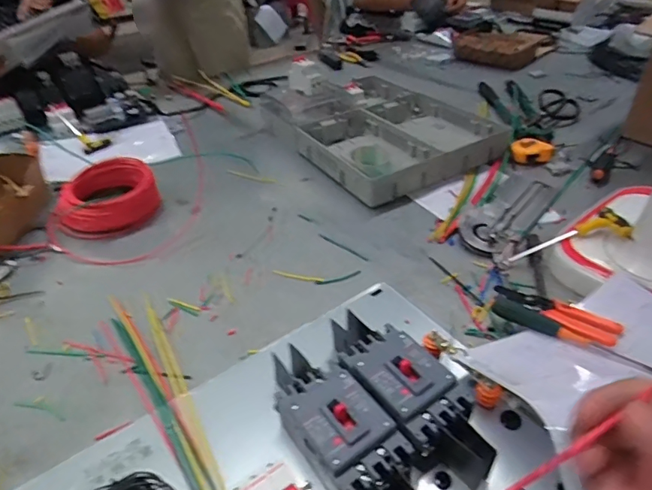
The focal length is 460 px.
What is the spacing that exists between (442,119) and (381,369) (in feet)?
2.54

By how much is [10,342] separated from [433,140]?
0.91m

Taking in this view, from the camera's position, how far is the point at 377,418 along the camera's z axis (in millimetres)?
440

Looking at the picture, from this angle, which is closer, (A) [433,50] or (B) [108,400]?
(B) [108,400]

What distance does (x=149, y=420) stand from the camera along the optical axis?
52.2cm

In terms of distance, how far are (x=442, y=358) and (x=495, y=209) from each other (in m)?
0.36

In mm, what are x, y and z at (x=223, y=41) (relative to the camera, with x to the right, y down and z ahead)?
(-366, -725, 1631)

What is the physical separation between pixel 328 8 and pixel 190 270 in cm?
176.9

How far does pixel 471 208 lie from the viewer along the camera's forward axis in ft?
2.59

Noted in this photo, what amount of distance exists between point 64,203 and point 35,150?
37.7 centimetres

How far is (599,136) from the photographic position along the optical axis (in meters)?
0.97

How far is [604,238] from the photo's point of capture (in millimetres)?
645

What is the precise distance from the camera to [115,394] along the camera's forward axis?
22.32 inches

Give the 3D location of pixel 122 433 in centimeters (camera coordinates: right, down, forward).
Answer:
(-22.8, 21.1, 51.4)

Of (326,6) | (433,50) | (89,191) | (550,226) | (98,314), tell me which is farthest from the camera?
(326,6)

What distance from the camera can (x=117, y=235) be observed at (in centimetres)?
83.7

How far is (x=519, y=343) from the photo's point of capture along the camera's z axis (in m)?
0.55

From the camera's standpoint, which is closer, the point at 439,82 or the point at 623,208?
the point at 623,208

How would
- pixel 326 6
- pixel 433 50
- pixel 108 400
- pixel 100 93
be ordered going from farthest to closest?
pixel 326 6
pixel 433 50
pixel 100 93
pixel 108 400

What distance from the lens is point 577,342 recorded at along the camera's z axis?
1.820ft

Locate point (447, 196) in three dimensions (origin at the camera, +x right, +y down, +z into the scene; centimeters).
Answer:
(22.9, -9.2, 86.5)

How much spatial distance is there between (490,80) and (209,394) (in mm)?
1139

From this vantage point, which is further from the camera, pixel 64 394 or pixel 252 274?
pixel 252 274
